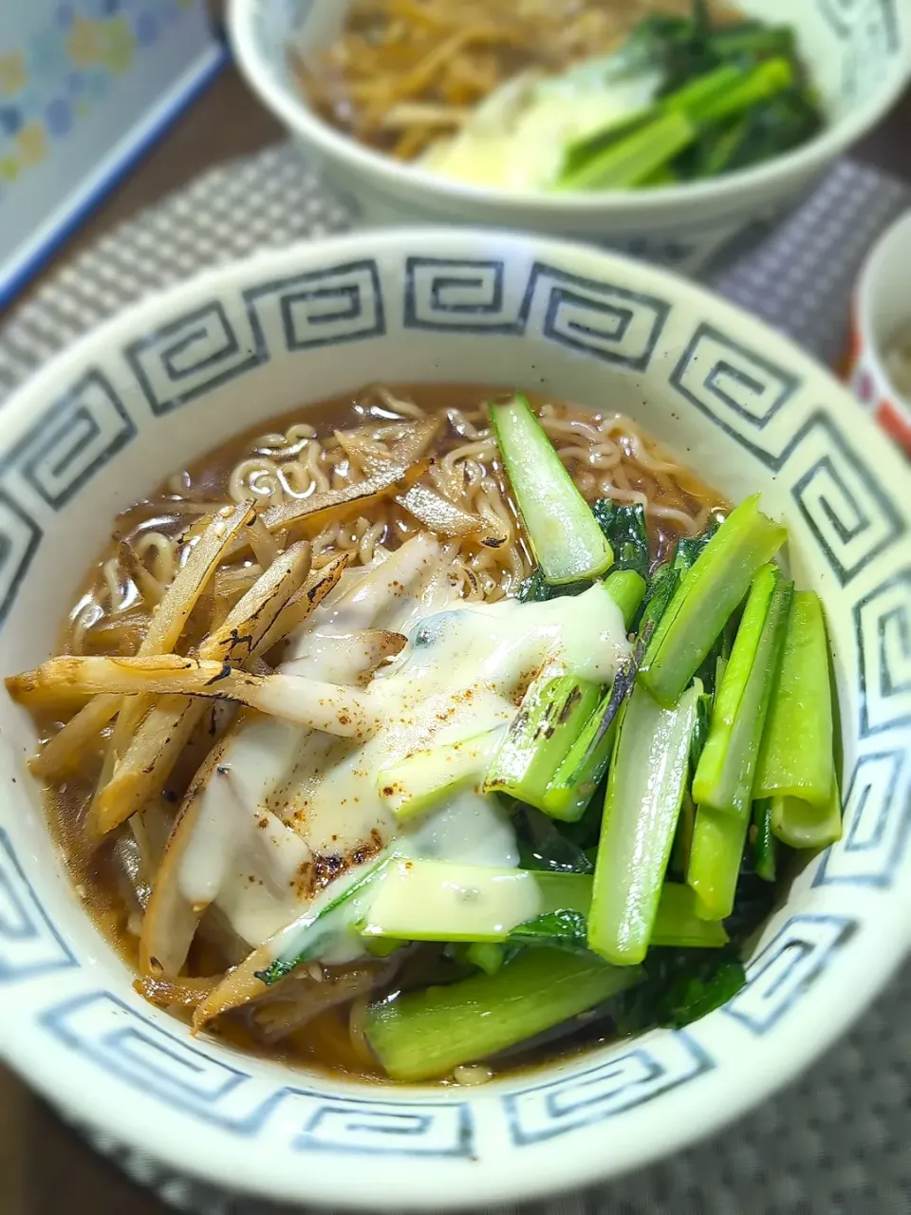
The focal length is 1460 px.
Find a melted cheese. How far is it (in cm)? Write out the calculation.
Position in the image: (413, 714)
Edges: (191, 899), (603, 589)
Size in the image = sqrt((603 - 191)^2 + (899 - 589)^2) = 516 px
Physical size ≈ 10.6 cm
Depth = focal length * physical size / size in the image = 1460 * 10.6 / 516 = 30.0 cm
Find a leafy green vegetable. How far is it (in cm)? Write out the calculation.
Position in the image: (487, 1012)
Edges: (373, 1049), (633, 966)
Size in the image = sqrt((633 - 373)^2 + (1049 - 966)^2) = 273 px
Physical size ≈ 5.4 cm
Depth = focal length * physical size / size in the image = 1460 * 5.4 / 273 = 28.9 cm
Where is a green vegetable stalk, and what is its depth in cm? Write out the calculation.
Position in the image: (639, 824)
Edges: (615, 962), (660, 707)
Size in the image = sqrt((660 - 615)^2 + (962 - 707)^2) = 259 px
Physical size ≈ 5.1 cm
Depth = focal length * physical size / size in the image = 1460 * 5.1 / 259 = 28.7 cm
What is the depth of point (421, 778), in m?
0.293
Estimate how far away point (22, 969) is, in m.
0.267
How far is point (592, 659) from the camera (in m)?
0.305
